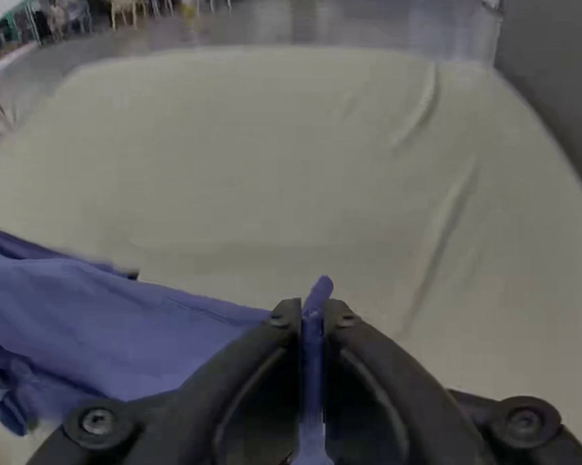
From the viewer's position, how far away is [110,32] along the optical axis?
3.672 m

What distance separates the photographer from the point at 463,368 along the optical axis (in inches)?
12.52

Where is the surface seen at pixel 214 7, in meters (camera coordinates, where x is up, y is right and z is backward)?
(3.515, -1.318, -3.637)

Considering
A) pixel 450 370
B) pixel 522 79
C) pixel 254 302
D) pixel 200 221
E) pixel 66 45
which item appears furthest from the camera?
pixel 66 45

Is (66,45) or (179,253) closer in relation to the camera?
(179,253)

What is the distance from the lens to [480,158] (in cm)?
52.7

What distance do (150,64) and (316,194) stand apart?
39.91 inches

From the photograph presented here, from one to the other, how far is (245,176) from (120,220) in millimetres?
264

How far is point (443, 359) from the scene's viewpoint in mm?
330

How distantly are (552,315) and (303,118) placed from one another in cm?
64.4

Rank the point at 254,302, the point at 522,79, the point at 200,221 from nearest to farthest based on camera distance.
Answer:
the point at 254,302, the point at 200,221, the point at 522,79

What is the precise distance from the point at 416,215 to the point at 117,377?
47.7cm

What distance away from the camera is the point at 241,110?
699 millimetres

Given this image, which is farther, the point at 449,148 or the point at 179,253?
the point at 449,148

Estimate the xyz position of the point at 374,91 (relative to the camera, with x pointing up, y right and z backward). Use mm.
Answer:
(380, 228, -710)

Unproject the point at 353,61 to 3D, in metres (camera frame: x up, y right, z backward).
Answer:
(0.566, 0.206, -0.845)

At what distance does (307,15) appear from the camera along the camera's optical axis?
10.003ft

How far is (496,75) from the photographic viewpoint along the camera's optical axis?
0.758m

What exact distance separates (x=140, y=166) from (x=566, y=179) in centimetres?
97.8

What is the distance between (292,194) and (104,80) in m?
1.077

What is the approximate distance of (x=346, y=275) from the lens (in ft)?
1.377

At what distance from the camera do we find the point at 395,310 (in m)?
0.379

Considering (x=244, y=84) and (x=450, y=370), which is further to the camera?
(x=244, y=84)
